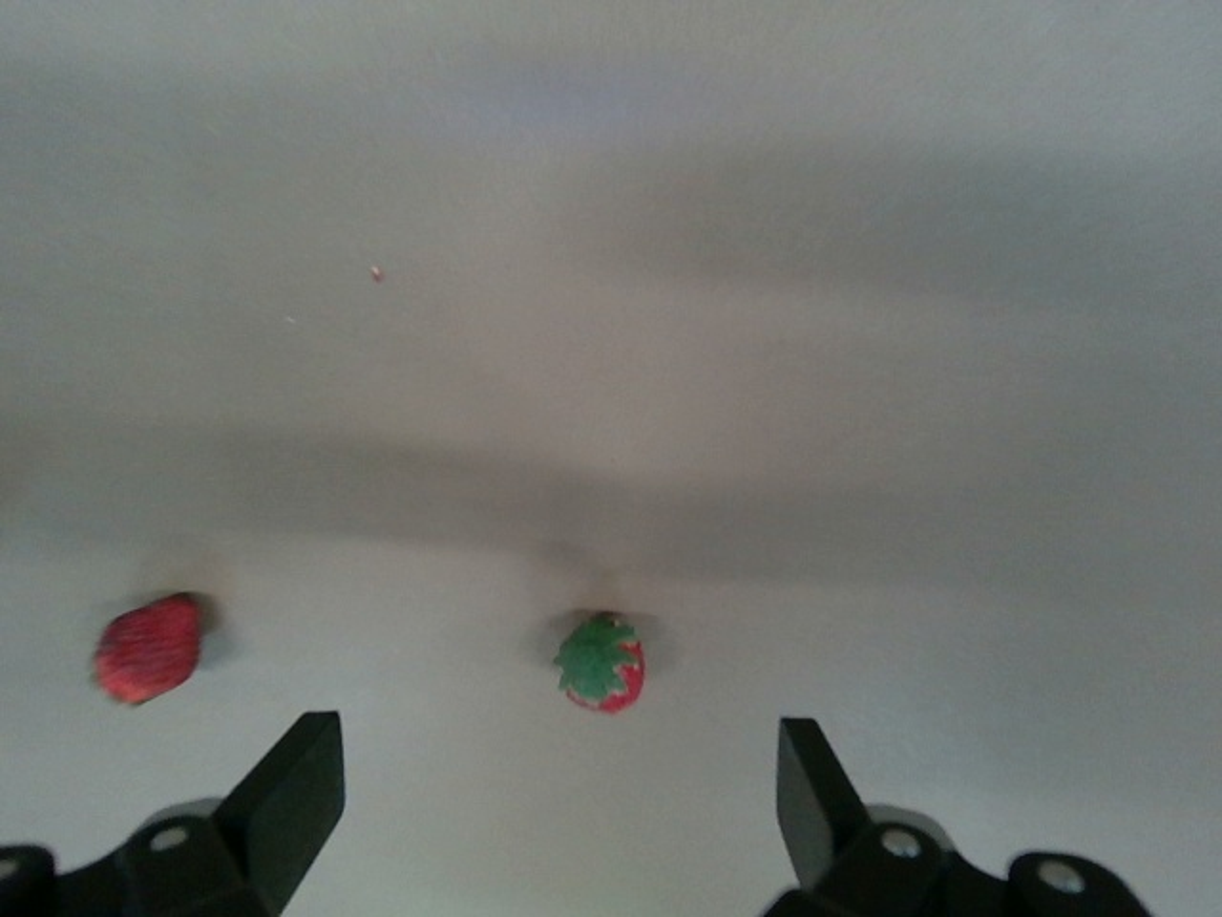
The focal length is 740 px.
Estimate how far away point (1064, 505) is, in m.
0.248
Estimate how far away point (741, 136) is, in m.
0.192
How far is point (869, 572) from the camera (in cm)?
26.1
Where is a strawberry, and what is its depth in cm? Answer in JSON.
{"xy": [146, 658], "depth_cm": 25.1}
